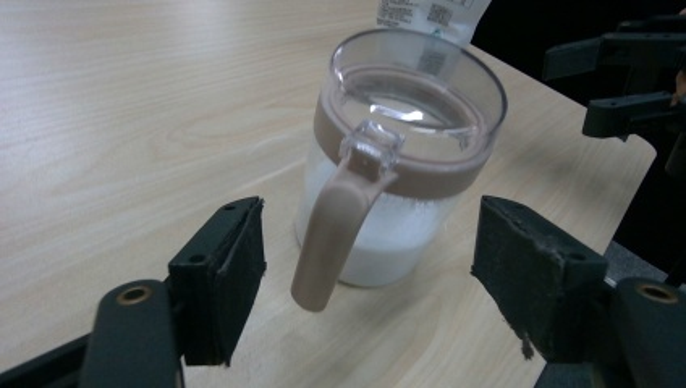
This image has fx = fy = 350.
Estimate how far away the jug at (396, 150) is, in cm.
18.2
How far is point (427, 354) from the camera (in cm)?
17.8
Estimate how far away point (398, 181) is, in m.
0.134
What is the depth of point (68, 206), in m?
0.191
